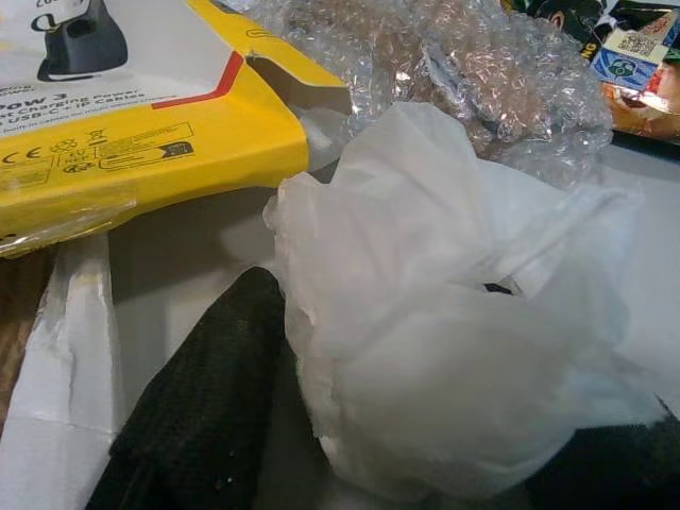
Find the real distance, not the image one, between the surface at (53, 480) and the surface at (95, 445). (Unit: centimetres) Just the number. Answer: 0.7
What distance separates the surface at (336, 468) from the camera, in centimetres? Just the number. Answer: 6.9
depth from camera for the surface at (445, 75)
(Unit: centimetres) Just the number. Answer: 12.1
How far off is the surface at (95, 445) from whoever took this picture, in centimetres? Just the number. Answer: 6.9
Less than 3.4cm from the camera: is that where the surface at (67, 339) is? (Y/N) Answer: N
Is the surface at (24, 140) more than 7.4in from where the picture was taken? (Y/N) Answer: N
